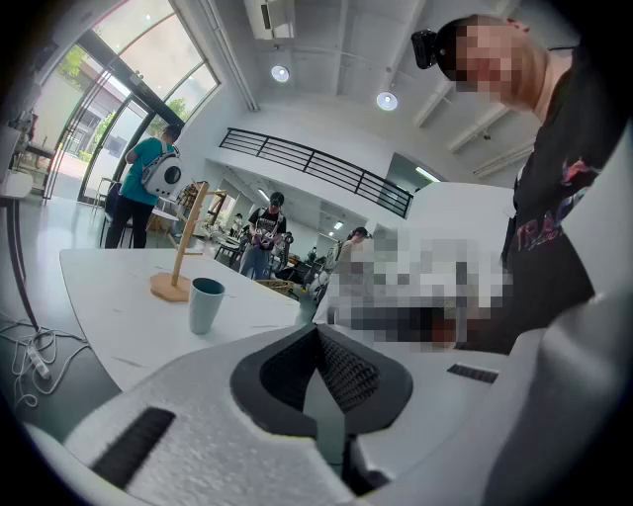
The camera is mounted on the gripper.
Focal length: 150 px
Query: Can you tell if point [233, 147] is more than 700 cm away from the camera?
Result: no
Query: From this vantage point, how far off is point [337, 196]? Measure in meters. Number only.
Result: 3.637
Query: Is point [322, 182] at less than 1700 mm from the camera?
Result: no
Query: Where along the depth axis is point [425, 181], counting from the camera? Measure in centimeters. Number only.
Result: 347.9
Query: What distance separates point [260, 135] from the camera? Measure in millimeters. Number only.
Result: 3665
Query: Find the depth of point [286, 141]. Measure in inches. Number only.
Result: 144.0
